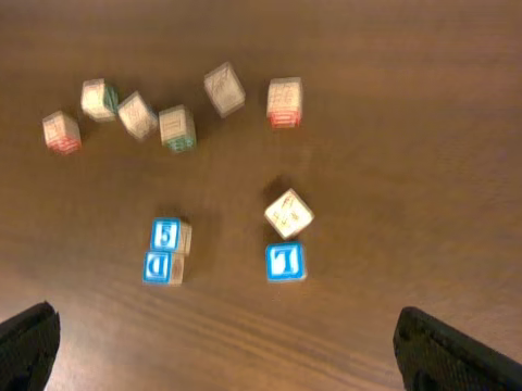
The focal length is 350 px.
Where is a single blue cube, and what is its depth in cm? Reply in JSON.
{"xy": [285, 262], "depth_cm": 31.0}
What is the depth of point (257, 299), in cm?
34.1
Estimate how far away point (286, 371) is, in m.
0.317
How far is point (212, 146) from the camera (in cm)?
39.8
